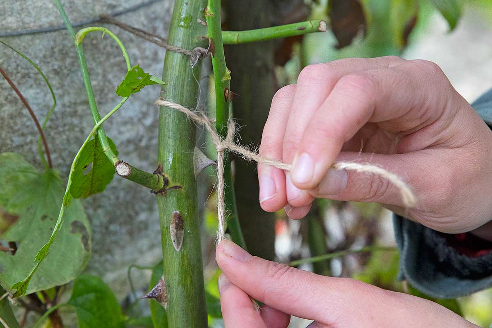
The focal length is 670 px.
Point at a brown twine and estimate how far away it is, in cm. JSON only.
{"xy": [279, 165], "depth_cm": 23.8}
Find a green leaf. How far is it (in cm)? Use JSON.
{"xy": [93, 173], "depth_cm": 27.7}
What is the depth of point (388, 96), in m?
0.237
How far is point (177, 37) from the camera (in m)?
0.266
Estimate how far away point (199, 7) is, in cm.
26.5
